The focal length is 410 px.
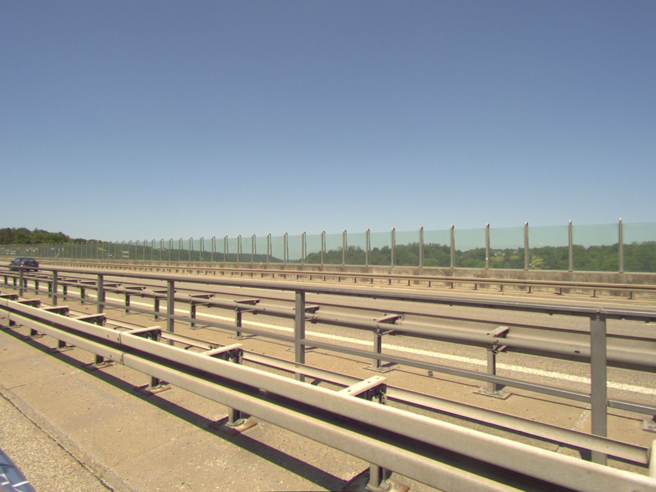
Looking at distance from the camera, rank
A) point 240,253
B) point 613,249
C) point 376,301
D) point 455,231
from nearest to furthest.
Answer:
point 376,301 → point 613,249 → point 455,231 → point 240,253

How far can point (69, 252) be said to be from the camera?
64.8 metres

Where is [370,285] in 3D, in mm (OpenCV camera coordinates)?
(2744, 2509, 27222)

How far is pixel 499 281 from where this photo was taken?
21.4 m

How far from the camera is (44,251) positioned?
237 feet

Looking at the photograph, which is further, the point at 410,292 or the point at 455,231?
the point at 455,231

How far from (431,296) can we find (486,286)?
193 inches

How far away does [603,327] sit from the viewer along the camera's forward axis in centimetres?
978

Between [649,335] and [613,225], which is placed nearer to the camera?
[649,335]

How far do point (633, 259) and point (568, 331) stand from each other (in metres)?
13.0

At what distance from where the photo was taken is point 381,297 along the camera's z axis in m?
18.6

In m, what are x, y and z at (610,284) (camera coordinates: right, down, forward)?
(13.06, 1.72, 19.54)

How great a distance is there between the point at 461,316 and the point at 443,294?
1007cm

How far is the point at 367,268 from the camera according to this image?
28094mm

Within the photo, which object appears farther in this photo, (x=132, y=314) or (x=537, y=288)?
(x=537, y=288)

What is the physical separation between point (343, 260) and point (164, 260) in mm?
25648

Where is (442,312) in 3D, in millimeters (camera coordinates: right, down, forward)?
(3519, 1983, 12772)

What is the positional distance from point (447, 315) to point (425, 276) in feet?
45.0

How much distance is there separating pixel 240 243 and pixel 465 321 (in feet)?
95.3

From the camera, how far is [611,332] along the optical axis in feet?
30.1

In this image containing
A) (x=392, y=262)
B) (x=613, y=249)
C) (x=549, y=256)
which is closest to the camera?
(x=613, y=249)

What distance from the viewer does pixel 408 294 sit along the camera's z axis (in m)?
20.9

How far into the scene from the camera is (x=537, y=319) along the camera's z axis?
11.6m
